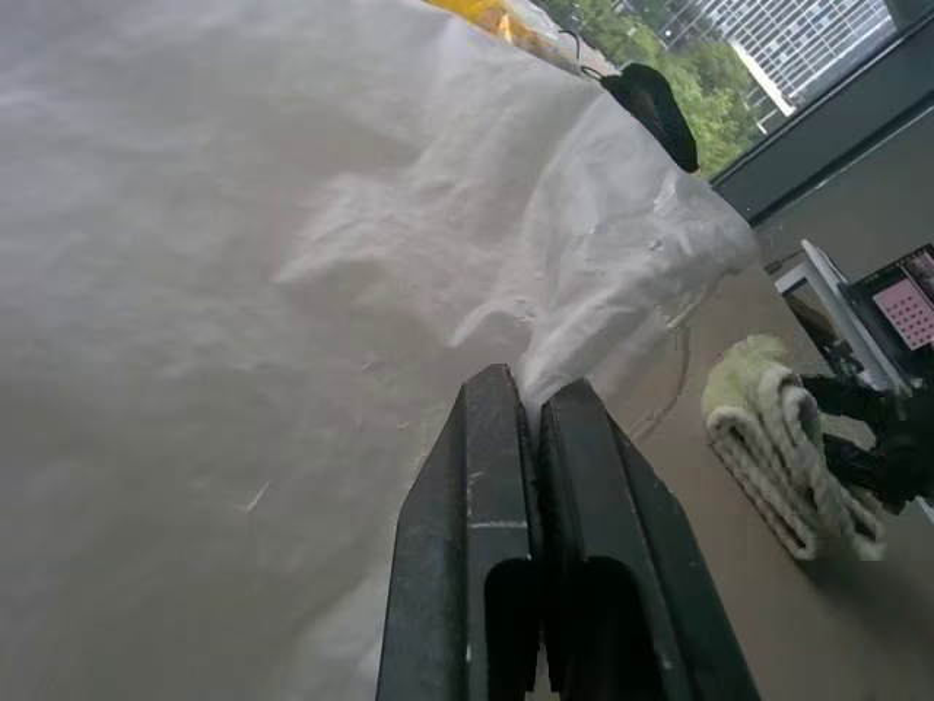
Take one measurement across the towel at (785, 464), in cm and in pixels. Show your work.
Real size ≈ 13.1 cm
Opposite edges: (725, 355), (827, 539)
Size in the image = √((827 - 725)² + (539 - 355)²) = 210 px
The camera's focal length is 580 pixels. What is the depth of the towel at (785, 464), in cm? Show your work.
Distance from the camera = focal length × real size / size in the image = 580 × 13.1 / 210 = 36.2 cm
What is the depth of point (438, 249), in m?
0.145
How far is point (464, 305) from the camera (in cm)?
13.8
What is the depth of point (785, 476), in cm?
33.5
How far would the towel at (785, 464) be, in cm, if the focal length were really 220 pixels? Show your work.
Distance from the camera = focal length × real size / size in the image = 220 × 13.1 / 210 = 13.7 cm
